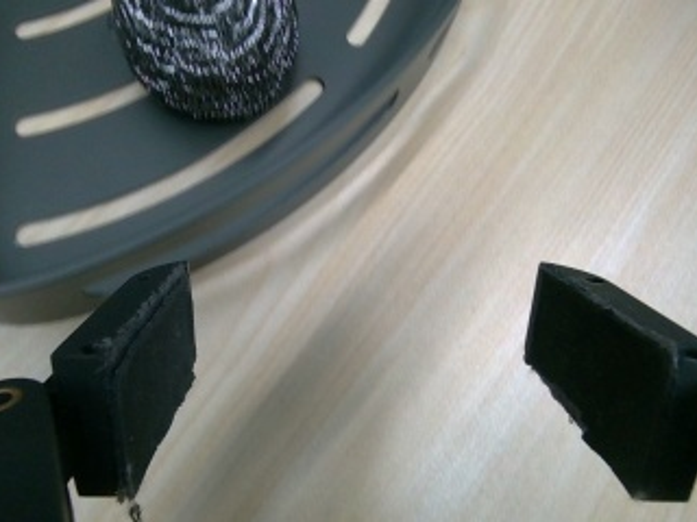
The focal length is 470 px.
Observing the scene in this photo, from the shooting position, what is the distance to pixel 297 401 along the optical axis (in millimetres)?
147

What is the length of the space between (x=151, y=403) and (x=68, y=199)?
11.1cm

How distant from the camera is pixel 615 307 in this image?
0.257 ft

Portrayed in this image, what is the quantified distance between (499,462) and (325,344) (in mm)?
66

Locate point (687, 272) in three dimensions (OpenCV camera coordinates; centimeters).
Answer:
(12.2, 0.4, 17.7)

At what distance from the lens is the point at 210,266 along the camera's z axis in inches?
6.06

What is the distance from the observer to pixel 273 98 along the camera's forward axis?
16.5 centimetres

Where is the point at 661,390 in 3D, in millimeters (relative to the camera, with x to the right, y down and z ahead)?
(44, 18, 69)

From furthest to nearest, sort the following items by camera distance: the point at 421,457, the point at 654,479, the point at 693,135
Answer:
the point at 693,135 > the point at 421,457 > the point at 654,479

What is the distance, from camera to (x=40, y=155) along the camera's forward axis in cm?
15.7

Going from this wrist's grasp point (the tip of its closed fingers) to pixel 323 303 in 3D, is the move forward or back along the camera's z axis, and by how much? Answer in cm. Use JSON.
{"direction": "forward", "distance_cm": 4.2}

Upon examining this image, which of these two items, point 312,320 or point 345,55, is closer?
point 312,320

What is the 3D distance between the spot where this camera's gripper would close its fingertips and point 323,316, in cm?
4.4

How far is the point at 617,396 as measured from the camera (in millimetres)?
77

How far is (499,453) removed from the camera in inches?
5.97

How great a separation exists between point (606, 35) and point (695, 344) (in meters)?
0.18

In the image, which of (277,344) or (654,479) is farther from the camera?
(277,344)

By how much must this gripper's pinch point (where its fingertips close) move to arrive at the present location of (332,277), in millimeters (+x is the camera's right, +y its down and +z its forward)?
(-8, -2, 45)

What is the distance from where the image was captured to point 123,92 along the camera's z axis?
16.7 centimetres

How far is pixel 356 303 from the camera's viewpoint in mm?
157

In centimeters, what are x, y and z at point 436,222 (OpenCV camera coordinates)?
(3.1, -1.3, 16.9)

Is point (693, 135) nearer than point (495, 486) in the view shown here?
No

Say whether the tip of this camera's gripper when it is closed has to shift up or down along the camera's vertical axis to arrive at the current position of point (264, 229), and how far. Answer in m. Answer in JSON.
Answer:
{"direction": "up", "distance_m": 0.018}

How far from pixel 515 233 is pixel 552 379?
0.285 ft

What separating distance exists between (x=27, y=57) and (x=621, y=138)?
22.6 cm

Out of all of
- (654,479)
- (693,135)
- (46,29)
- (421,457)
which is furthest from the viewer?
(693,135)

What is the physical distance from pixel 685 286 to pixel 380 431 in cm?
12.2
